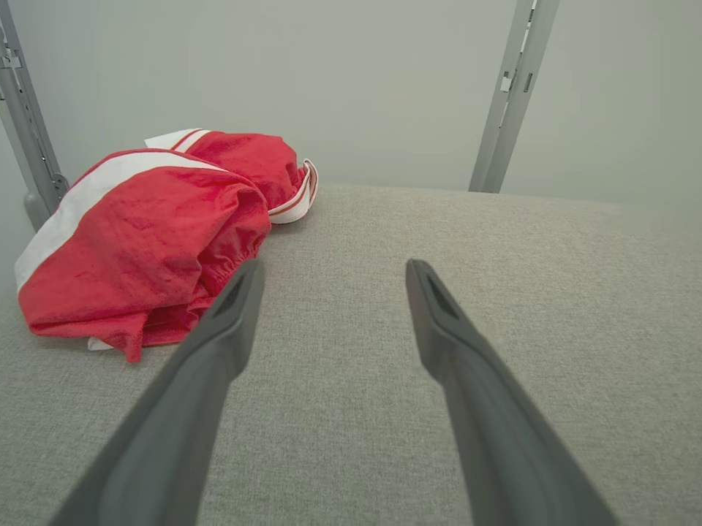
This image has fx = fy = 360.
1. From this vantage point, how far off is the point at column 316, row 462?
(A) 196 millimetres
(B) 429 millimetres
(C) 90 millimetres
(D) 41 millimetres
(A)
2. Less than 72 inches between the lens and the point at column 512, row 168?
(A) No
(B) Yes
(B)
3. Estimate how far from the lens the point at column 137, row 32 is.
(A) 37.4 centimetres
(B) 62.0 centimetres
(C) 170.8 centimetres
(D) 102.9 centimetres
(B)
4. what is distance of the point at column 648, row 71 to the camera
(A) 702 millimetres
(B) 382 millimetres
(A)
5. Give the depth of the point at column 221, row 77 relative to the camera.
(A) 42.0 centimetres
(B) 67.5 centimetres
(B)
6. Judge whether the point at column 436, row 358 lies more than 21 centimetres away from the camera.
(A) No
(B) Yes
(A)
